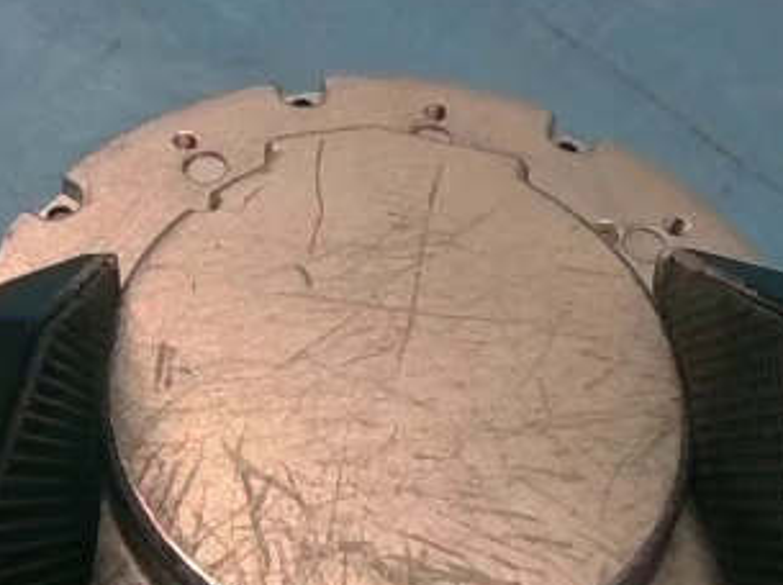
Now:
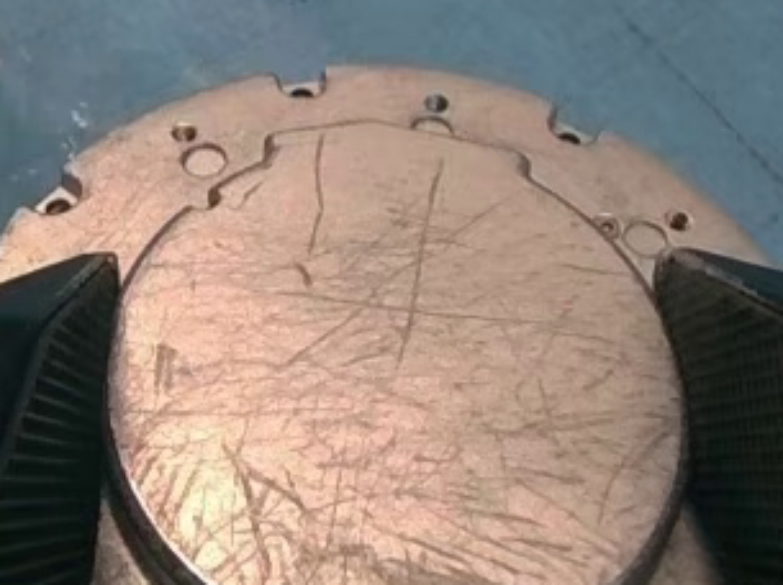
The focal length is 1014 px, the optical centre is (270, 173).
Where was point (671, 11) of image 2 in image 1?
[589, 9]
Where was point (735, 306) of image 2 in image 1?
on the gripper
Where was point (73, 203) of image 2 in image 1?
on the gripper
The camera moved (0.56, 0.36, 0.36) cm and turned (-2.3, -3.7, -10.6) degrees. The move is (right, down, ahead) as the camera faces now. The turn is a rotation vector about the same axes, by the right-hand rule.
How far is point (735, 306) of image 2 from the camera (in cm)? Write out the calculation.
In image 1: it moves with the camera, so can't triangulate
Depth by eye ≈ 8.8 cm
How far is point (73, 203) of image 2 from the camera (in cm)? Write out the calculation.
In image 1: it moves with the camera, so can't triangulate
Depth by eye ≈ 11.7 cm
